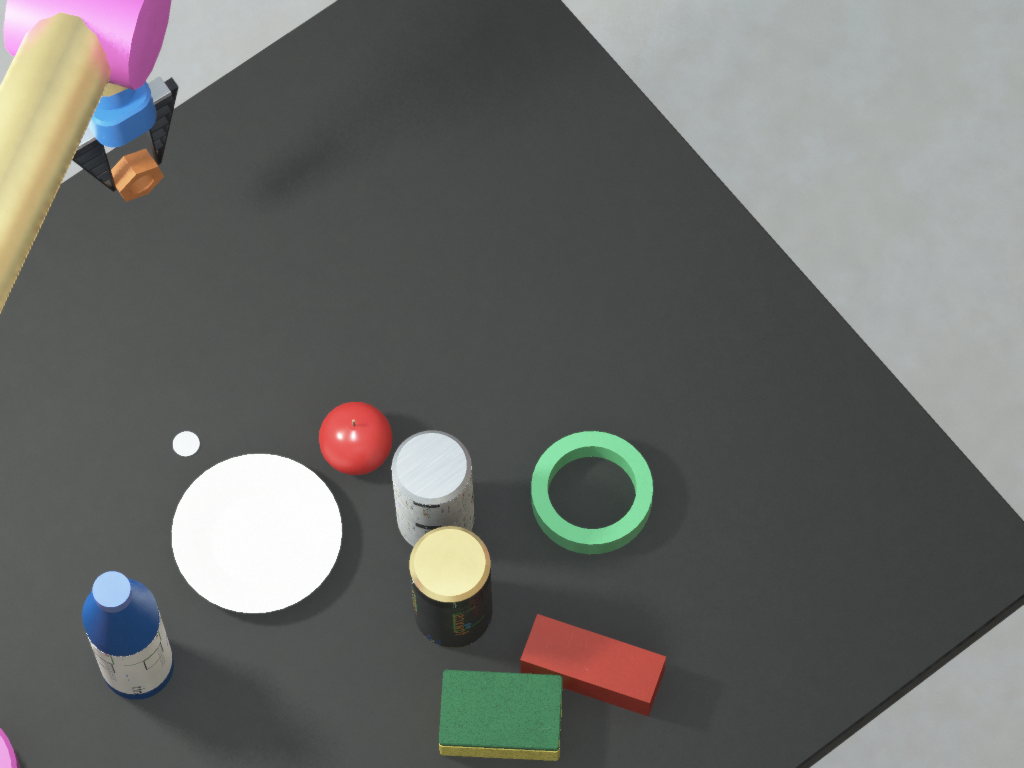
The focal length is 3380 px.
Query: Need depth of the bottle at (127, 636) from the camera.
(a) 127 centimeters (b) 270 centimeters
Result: (b) 270 centimeters
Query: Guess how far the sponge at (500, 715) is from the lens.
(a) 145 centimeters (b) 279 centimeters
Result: (b) 279 centimeters
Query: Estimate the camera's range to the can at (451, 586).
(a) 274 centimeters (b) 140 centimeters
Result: (a) 274 centimeters
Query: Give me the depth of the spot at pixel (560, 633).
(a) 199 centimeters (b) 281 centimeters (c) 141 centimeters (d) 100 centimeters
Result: (b) 281 centimeters
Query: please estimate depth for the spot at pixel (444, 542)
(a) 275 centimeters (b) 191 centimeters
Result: (a) 275 centimeters
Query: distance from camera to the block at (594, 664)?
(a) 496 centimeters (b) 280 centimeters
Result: (b) 280 centimeters
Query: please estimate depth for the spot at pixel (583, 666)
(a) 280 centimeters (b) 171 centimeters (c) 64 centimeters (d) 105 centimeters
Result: (a) 280 centimeters
